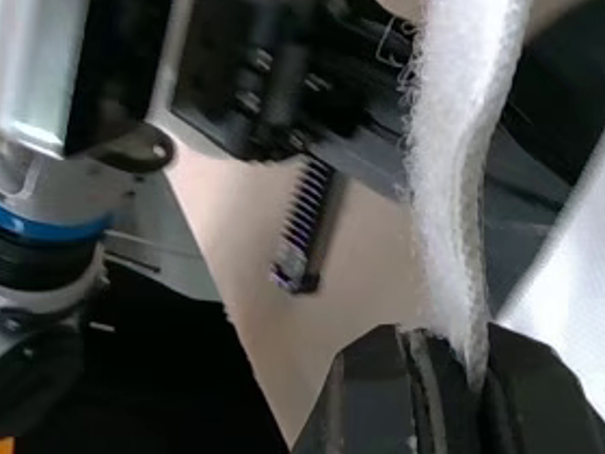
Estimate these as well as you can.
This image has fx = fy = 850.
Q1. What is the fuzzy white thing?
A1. It is a long strip of soft, fabric-like material, resembling a strap.

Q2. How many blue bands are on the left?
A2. Just one.

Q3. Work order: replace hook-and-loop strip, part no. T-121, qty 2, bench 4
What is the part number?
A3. The part number is T-121.

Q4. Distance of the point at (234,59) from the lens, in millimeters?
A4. Roughly 186 mm

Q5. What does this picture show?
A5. A close-up from a gripper shows a fuzzy white strip at its dark fingertips, with a black ridged part on a beige surface and silver and black machinery at the left.

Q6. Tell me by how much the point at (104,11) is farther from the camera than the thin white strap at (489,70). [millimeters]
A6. Roughly 92 mm

